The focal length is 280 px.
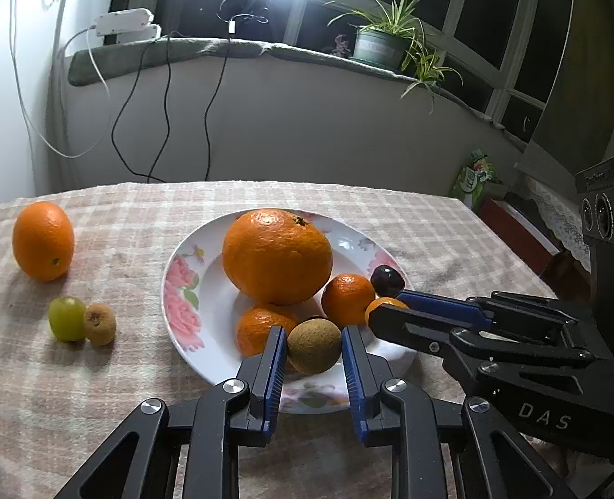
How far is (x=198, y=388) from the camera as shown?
138mm

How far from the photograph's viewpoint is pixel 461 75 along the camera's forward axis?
132.8 cm

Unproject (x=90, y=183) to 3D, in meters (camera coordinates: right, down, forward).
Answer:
(-0.491, -0.157, 0.471)

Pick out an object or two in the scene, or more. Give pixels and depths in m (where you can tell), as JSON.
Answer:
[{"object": "floral plate", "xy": [181, 287], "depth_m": 0.163}, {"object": "checked tablecloth", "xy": [117, 216], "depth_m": 0.240}, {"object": "small brown fruit", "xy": [99, 324], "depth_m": 0.133}, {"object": "large orange", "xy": [278, 256], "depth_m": 0.152}, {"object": "brown kiwi", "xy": [315, 346], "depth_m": 0.113}, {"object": "green grape", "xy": [67, 318]}]

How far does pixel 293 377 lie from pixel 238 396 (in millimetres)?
76

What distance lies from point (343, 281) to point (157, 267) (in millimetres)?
151

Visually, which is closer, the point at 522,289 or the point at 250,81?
the point at 522,289

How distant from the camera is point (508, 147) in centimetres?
81.6

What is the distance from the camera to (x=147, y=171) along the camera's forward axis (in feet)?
1.673

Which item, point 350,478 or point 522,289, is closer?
point 350,478

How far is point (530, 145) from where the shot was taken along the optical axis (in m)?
0.782

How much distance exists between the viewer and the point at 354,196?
376 millimetres

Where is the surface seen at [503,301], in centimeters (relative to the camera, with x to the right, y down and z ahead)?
(11.8, 3.0, 13.4)

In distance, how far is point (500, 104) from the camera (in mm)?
1474

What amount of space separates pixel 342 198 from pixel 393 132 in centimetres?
43.1

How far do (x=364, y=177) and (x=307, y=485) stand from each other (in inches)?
28.77

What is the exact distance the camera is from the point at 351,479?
11.0 centimetres

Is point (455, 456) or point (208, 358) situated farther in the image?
point (208, 358)
